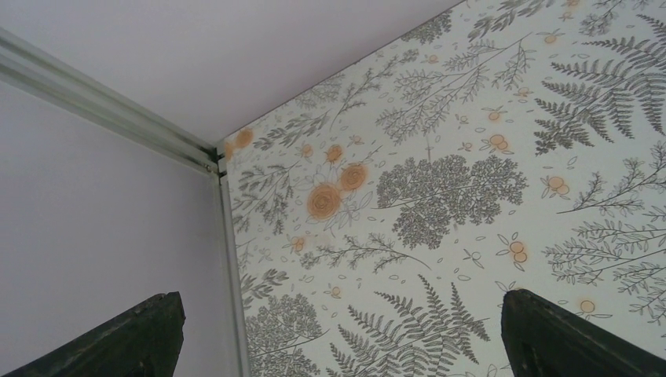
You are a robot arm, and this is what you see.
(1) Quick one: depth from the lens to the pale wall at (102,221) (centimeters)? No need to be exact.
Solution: Around 32 cm
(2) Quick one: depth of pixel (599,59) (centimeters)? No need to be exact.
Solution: Around 29 cm
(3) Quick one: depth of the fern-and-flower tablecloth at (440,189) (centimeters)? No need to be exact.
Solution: Around 31 cm
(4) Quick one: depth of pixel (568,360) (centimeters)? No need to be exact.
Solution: Around 7 cm
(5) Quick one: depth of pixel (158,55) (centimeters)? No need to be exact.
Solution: Around 34 cm
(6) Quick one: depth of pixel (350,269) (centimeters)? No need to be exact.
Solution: Around 32 cm
